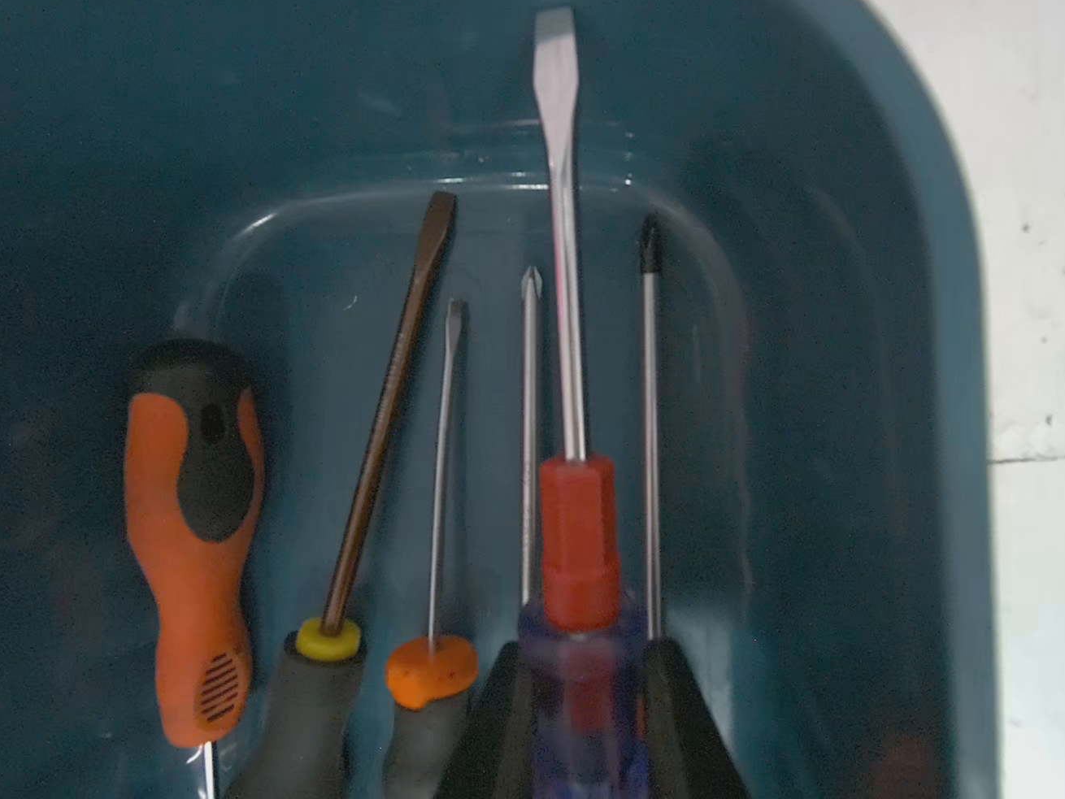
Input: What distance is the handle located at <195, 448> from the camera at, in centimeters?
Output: roughly 11.7cm
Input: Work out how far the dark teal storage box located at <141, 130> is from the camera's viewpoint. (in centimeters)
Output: roughly 10.0cm
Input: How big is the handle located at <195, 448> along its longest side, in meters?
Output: roughly 0.085m
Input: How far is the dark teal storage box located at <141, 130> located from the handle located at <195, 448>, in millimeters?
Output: roughly 61mm
